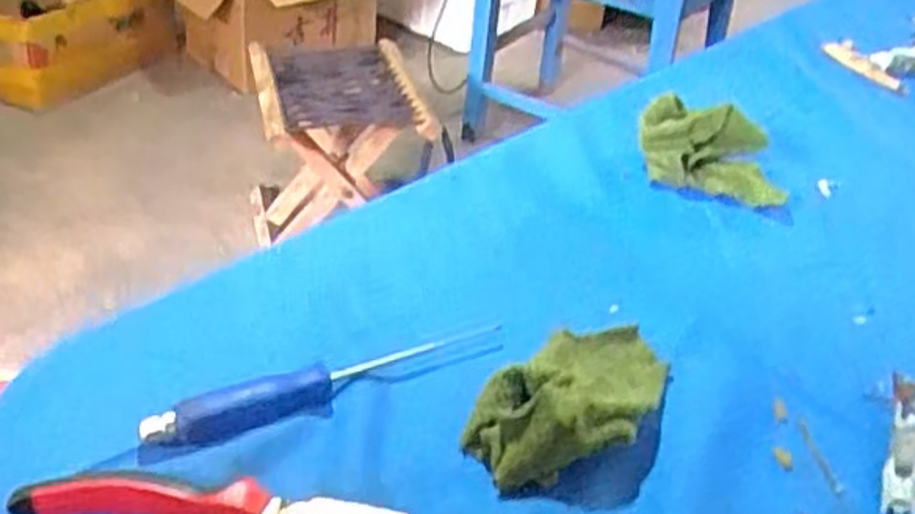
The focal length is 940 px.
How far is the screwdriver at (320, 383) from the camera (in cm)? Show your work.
Opposite edges: (140, 443), (500, 324)
Real size across the view ≈ 19.1 cm
Size in the image = √((500 − 140)² + (443 − 324)²) = 379 px
Depth = focal length × real size ÷ size in the image = 940 × 19.1 ÷ 379 = 47.4 cm
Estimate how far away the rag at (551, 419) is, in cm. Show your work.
Opposite edges: (462, 450), (638, 329)
Real size across the view ≈ 10.7 cm
Size in the image = √((638 − 462)² + (450 − 329)²) = 214 px
Depth = focal length × real size ÷ size in the image = 940 × 10.7 ÷ 214 = 47.0 cm
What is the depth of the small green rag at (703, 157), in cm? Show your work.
Opposite edges: (643, 156), (785, 191)
Real size across the view ≈ 10.7 cm
Size in the image = √((785 − 643)² + (191 − 156)²) = 146 px
Depth = focal length × real size ÷ size in the image = 940 × 10.7 ÷ 146 = 68.9 cm
